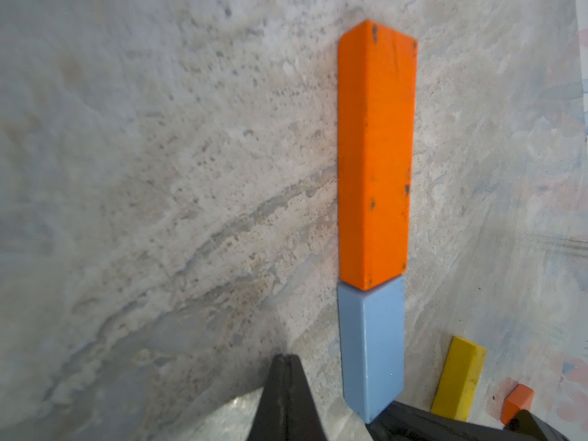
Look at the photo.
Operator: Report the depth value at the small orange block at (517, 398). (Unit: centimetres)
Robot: About 31.0cm
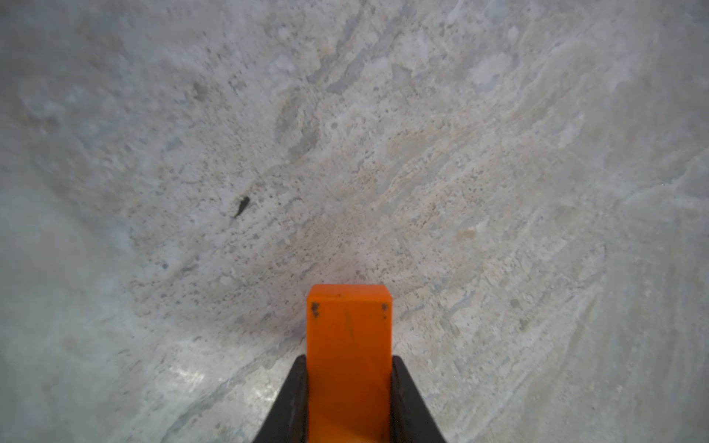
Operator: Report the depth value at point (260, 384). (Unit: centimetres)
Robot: About 10.8cm
